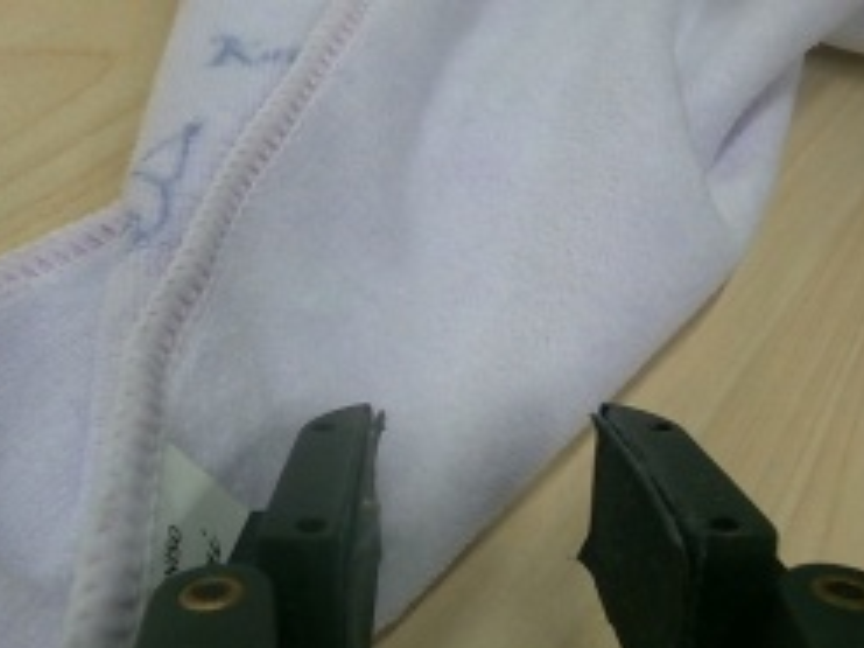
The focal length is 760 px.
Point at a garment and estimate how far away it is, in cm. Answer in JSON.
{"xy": [425, 190], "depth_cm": 13.5}
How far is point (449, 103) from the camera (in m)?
0.15
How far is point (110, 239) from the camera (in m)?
0.12
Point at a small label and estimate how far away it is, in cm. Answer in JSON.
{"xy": [197, 516], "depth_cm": 8.9}
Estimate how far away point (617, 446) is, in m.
0.09
